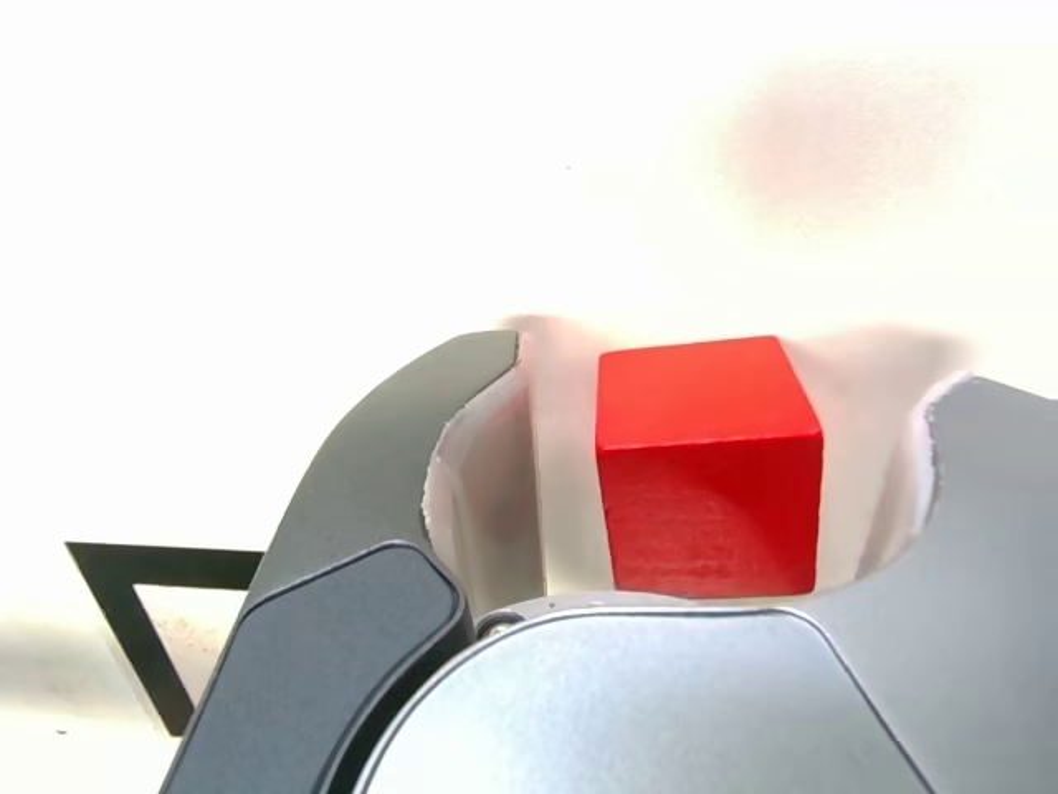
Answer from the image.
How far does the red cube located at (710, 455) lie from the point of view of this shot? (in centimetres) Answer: approx. 11.3 centimeters
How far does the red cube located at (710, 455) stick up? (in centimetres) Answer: approx. 4.4 centimeters
